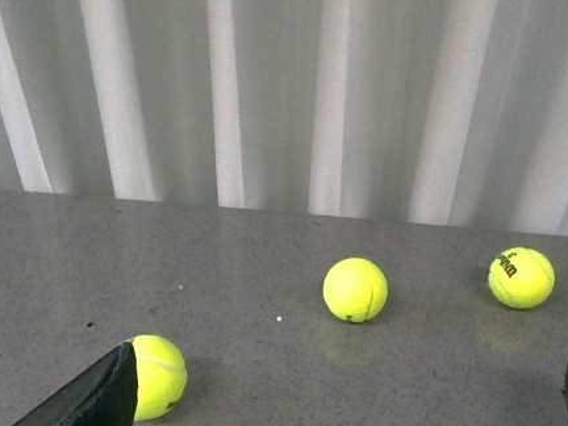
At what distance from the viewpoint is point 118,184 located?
806 millimetres

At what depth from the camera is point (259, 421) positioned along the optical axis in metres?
0.425

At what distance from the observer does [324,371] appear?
481 mm

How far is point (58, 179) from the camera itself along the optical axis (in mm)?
820

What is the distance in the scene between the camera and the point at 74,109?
2.563 ft

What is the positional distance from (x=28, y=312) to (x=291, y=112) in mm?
401

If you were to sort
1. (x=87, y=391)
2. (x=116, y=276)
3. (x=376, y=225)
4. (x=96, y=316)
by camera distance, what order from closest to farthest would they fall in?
1. (x=87, y=391)
2. (x=96, y=316)
3. (x=116, y=276)
4. (x=376, y=225)

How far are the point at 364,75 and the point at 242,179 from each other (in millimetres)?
220

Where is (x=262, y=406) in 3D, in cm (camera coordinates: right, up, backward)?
(-1.9, -16.6, -43.9)

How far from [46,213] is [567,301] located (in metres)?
0.687

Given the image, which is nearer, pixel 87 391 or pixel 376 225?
pixel 87 391

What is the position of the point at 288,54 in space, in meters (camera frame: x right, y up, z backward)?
(0.006, 0.198, -0.677)

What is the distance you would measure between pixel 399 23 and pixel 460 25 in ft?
0.238

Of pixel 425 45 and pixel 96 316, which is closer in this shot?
pixel 96 316

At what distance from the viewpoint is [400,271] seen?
0.640 meters

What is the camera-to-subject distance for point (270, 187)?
76.7 centimetres

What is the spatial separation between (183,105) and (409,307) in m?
0.407

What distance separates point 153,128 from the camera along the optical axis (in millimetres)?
756

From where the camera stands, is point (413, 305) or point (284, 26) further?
point (284, 26)

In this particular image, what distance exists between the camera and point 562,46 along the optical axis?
2.091 ft

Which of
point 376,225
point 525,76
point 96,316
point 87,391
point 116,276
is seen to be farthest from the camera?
point 376,225

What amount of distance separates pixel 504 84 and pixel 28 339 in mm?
618

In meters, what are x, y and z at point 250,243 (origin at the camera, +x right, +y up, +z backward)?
(-0.043, -0.041, -0.689)
